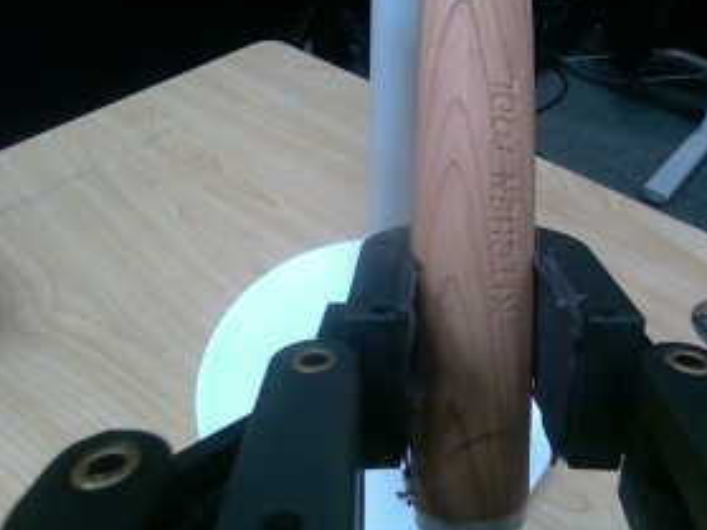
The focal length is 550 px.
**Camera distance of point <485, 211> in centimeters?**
8.9

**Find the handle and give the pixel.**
<475, 224>

